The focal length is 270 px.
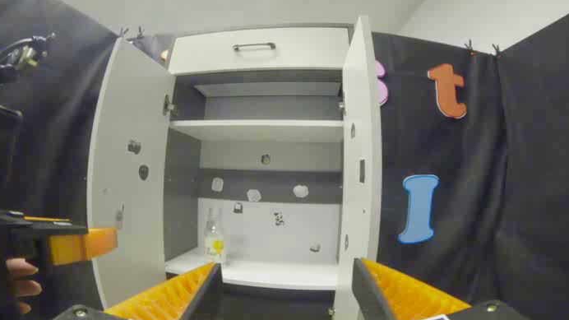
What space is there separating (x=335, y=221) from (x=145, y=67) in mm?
781

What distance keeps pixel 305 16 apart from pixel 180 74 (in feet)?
7.51

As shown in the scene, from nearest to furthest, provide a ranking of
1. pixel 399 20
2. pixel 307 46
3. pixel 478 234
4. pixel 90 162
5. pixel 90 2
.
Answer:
pixel 90 162 < pixel 307 46 < pixel 478 234 < pixel 90 2 < pixel 399 20

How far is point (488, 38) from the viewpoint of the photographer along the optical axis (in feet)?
3.52

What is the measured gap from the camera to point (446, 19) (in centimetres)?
155.3

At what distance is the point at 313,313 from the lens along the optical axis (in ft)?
2.78

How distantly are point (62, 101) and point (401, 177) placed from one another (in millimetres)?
1310

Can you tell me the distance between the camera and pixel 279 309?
864 millimetres

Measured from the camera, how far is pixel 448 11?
1506mm

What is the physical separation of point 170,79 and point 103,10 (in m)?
2.48

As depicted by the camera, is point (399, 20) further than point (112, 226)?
Yes

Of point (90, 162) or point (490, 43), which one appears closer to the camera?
point (90, 162)

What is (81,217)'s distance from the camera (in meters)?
0.77

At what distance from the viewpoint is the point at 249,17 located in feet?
7.86

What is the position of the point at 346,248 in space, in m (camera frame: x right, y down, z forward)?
(0.129, 0.211, 0.511)

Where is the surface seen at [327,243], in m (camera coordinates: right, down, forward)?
(0.150, 0.332, 0.867)

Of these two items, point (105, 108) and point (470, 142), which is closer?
point (105, 108)

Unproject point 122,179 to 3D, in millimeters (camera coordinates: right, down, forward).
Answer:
(-336, 48, 474)

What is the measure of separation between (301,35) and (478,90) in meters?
0.89

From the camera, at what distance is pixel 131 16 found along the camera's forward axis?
2056 millimetres

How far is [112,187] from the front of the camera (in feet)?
1.43

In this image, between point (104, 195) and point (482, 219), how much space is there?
129.6 cm

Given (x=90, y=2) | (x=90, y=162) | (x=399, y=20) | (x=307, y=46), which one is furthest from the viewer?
(x=399, y=20)
